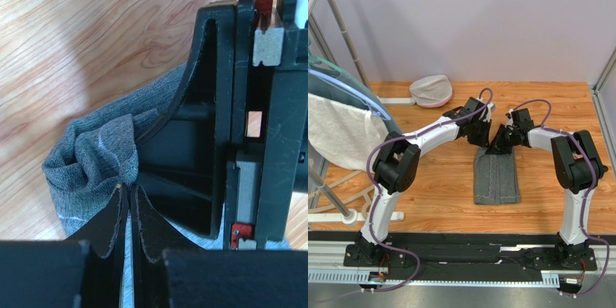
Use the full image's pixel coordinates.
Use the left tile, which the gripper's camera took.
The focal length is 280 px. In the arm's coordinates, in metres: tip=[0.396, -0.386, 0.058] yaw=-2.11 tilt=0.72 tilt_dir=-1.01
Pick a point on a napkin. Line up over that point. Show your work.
Napkin: at (92, 160)
Where the gripper would land: (106, 169)
Error right in the picture ≈ -0.015 m
Error up in the picture ≈ 0.015 m
Picture right, in the arm's axes = (cos(yaw), sin(yaw)) = (cos(-2.11), sin(-2.11)) = (-0.513, -0.858)
Picture up, in the arm's axes = (-sin(yaw), cos(yaw)) = (0.858, -0.513)
Move = error right · picture right + error up · picture up = -0.015 · (-0.513, -0.858) + 0.015 · (0.858, -0.513) = (0.021, 0.005) m
Target = tip + move = (0.396, -0.386) + (0.021, 0.005) = (0.417, -0.381) m
Length of the move = √(0.021² + 0.005²) = 0.022 m
Lined up already (within 0.02 m)? 0.022 ≥ 0.02, so no
